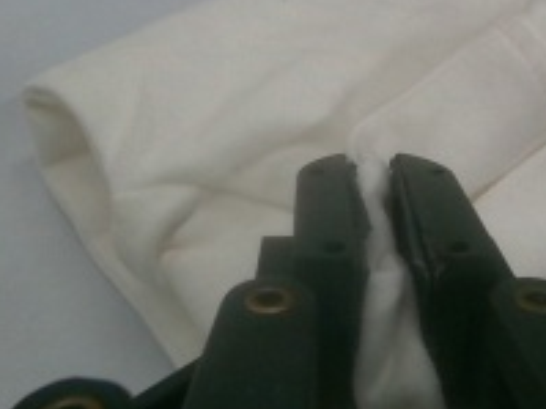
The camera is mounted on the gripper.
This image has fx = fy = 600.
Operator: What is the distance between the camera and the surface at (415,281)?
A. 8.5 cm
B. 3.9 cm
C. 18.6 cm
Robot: A
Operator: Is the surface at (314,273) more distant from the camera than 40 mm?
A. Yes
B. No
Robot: A
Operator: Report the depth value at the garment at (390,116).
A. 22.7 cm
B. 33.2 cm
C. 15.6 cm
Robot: C
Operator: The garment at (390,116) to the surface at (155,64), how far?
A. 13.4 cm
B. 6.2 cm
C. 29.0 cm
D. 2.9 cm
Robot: B
